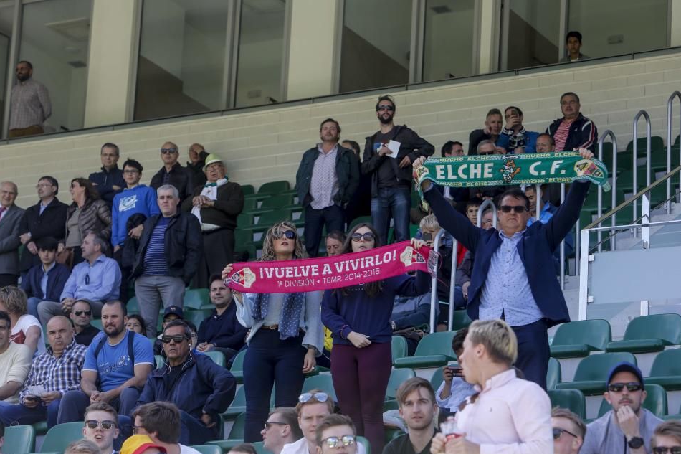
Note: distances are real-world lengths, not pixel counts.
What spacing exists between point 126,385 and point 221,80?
1495cm

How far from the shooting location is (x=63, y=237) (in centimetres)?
2583

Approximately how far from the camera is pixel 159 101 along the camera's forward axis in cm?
3244

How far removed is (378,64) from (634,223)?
35.5ft

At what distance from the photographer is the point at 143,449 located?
1230 centimetres

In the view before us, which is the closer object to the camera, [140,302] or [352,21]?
[140,302]

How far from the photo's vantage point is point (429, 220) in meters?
20.2

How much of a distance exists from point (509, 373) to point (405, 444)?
4307 mm

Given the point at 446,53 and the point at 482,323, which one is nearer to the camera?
the point at 482,323

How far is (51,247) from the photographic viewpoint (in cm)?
2418

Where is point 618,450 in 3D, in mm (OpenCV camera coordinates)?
(1328, 1063, 12381)

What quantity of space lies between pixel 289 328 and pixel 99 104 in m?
17.5

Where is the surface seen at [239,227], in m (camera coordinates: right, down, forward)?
(-1.07, 0.00, 27.56)

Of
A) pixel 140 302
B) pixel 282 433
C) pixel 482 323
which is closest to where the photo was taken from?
pixel 482 323

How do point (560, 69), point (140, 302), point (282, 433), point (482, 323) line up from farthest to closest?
point (560, 69) → point (140, 302) → point (282, 433) → point (482, 323)

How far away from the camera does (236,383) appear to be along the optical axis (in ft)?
56.9

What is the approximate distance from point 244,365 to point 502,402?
23.1ft

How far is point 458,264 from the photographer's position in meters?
20.2

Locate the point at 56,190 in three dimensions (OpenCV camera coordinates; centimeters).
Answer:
(-289, -37, 2640)

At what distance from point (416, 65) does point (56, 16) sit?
681cm

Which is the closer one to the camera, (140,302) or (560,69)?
(140,302)

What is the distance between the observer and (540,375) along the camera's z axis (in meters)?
13.3

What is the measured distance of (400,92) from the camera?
95.1ft
